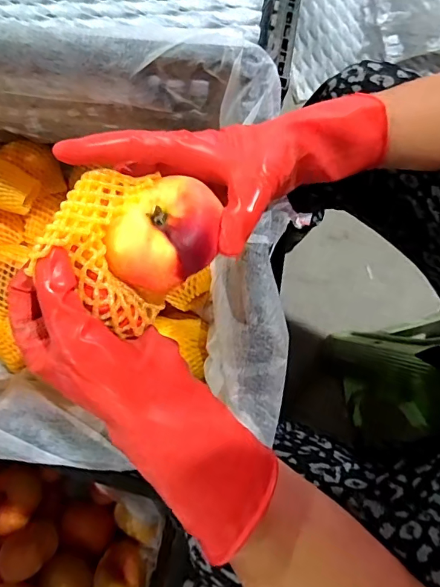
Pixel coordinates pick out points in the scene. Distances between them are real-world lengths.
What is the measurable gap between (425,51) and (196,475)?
37.61 inches

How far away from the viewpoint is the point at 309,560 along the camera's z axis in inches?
10.94

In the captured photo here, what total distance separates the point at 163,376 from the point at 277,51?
349 millimetres

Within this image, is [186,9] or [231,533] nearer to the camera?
[231,533]

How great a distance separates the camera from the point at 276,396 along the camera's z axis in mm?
342

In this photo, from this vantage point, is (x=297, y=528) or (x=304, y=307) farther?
(x=304, y=307)

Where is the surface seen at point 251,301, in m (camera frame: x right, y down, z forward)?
(0.023, 0.001, 0.339)

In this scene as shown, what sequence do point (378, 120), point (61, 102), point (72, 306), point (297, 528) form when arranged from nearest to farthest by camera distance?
point (72, 306) → point (297, 528) → point (378, 120) → point (61, 102)

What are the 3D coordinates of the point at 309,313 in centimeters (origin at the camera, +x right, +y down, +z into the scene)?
(16.9, 2.5, 86.6)

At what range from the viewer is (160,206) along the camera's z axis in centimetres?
26.6

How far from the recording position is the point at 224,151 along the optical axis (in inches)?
10.81

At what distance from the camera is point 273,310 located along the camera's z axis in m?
0.344

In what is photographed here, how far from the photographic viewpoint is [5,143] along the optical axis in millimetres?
524

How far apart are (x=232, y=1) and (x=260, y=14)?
0.033 meters

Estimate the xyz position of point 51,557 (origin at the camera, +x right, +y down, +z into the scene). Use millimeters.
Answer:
(-248, 367, 698)

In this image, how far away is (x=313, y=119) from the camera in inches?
11.63

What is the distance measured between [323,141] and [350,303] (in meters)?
0.607

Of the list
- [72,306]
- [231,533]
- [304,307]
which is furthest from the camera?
[304,307]

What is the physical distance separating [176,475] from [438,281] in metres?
0.358

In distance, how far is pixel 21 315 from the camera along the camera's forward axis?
0.254 meters

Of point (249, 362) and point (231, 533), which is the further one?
point (249, 362)

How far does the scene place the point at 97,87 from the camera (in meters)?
0.364

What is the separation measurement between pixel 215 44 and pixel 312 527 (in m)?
0.356
